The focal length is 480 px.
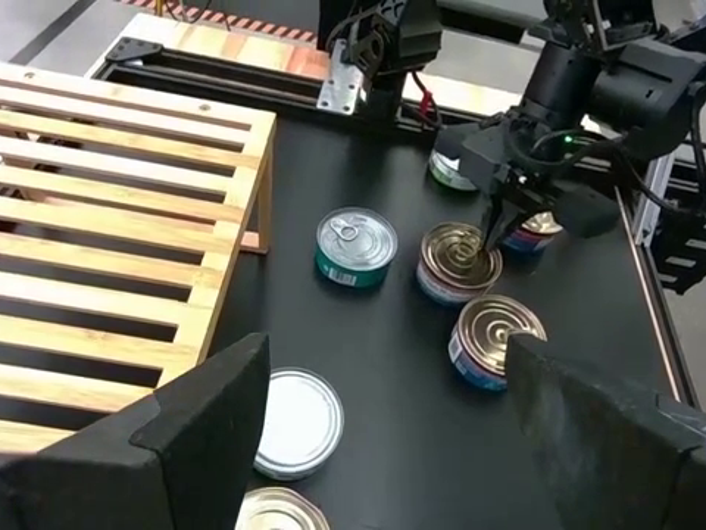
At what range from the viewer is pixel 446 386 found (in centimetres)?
44.1

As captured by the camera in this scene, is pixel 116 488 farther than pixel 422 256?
No

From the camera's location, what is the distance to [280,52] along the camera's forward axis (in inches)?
28.95

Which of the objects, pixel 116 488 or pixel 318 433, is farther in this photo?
pixel 318 433

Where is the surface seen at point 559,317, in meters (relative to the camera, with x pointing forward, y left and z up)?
(0.508, -0.220, -0.056)

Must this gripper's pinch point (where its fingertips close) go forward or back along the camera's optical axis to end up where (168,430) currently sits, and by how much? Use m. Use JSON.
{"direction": "back", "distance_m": 0.049}

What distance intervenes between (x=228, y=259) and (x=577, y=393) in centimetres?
24.6

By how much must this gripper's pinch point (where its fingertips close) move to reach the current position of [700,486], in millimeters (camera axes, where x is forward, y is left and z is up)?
(-54, -32, -6)

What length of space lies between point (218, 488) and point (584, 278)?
550 mm

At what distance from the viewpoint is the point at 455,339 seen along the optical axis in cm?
44.5

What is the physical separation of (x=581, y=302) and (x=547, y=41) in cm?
27.6

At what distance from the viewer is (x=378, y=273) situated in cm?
48.9

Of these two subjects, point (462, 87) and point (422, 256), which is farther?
point (462, 87)

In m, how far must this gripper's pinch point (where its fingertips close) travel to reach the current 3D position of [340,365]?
0.338

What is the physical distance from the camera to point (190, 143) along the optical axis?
1.202 ft

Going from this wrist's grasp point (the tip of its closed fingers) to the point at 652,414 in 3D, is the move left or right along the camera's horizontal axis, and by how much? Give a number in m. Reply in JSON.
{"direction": "right", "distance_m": 0.033}

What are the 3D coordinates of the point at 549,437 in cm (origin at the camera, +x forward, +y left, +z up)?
(8.8, -3.6, -3.2)

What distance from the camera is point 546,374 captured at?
88 millimetres

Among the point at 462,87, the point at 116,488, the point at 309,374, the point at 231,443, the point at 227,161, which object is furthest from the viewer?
the point at 462,87

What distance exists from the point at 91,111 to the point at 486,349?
38.2cm

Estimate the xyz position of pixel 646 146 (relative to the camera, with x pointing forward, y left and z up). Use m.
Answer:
(0.384, -0.236, 0.095)

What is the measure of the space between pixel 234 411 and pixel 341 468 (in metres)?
0.336

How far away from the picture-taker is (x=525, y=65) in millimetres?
2433

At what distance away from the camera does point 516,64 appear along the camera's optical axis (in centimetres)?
242.6

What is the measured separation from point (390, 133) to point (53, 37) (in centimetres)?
208.9

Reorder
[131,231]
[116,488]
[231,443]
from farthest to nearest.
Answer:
[131,231]
[231,443]
[116,488]

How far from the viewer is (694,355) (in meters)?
1.528
